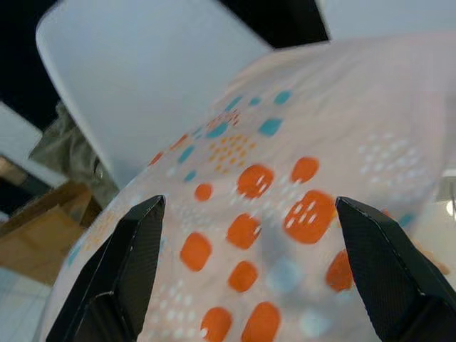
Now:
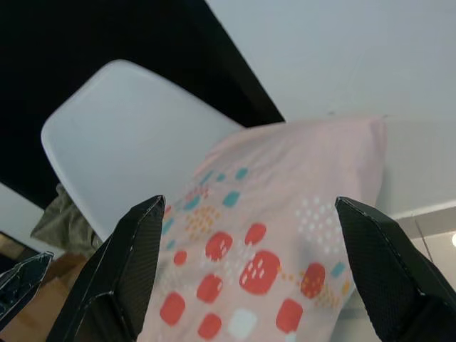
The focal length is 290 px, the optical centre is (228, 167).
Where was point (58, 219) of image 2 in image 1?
[58, 142]
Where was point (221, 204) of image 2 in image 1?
[257, 132]
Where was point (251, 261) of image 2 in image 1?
[299, 203]
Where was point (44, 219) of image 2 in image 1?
[43, 142]
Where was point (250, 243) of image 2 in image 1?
[297, 180]
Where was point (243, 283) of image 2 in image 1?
[288, 228]
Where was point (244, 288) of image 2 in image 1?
[288, 234]
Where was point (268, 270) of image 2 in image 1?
[322, 215]
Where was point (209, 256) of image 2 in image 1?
[243, 193]
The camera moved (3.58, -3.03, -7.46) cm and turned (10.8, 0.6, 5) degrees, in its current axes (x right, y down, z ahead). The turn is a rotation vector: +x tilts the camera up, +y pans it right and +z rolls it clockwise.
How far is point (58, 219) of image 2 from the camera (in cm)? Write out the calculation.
Same point in image 1: (58, 142)
Lens distortion: small
With the camera's turn undone = (58, 142) rotated by (-10.8, -0.6, -5) degrees = (54, 212)
Disparity in y = 212 - 219 = -7 px, too small to triangulate
Depth by eye ≈ 83.4 cm
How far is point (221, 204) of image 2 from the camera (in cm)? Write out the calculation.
Same point in image 1: (257, 132)
Lens distortion: small
With the camera's turn undone = (257, 132) rotated by (-10.8, -0.6, -5) degrees = (253, 185)
Disparity in x = 253 - 221 = 32 px
Pixels from centre = 253 - 228 = 25 px
Depth = (focal length × move right - pixels from centre × move ahead) / disparity = (290 × 3.58 - 25 × (-7.46)) / 32 = (1038.2 - (-186.5)) / 32 = 1224.7 / 32 = 38.3 cm
